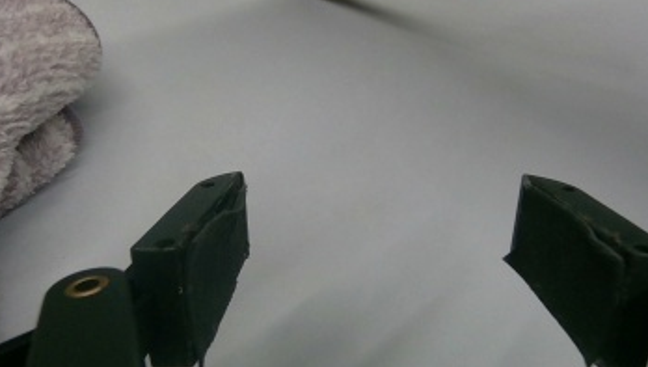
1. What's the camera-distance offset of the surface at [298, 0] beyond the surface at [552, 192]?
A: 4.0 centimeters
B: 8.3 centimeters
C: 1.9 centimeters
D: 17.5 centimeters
D: 17.5 centimeters
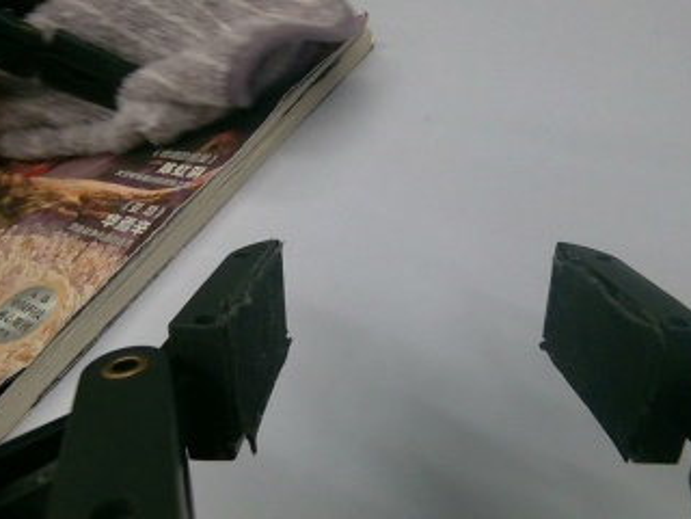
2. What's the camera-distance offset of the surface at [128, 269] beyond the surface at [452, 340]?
2.4 centimeters
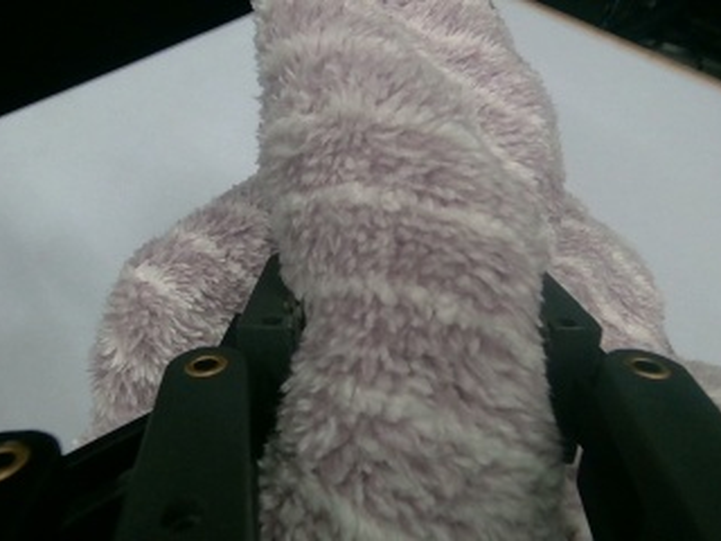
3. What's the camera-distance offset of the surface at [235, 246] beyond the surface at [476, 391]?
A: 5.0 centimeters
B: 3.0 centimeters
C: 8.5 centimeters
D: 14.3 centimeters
B: 3.0 centimeters
